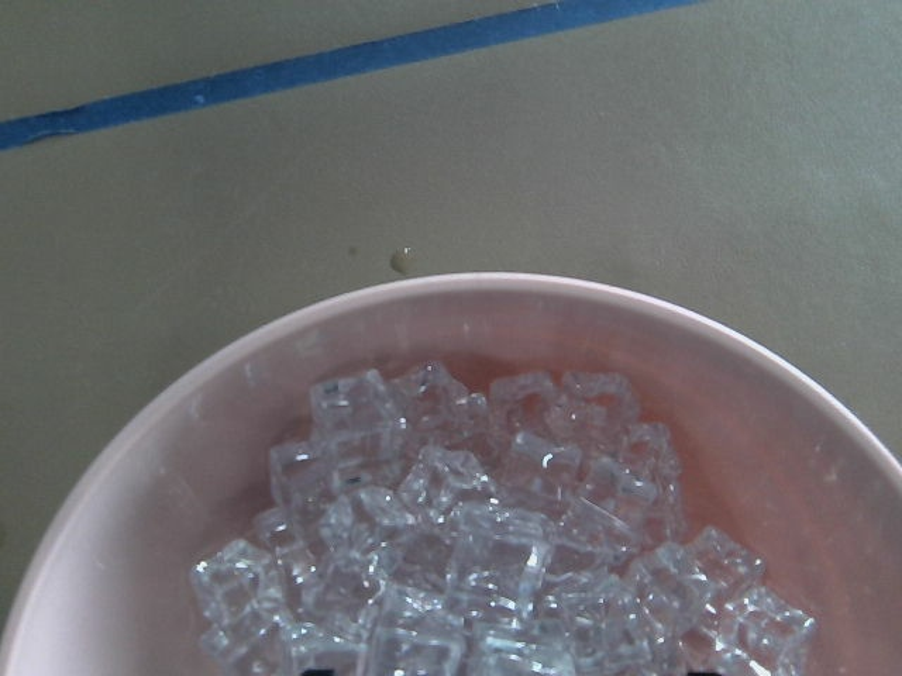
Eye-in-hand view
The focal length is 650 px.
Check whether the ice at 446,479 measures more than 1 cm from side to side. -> Yes.
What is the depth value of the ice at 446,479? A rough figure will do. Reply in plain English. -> Its depth is about 18 cm.
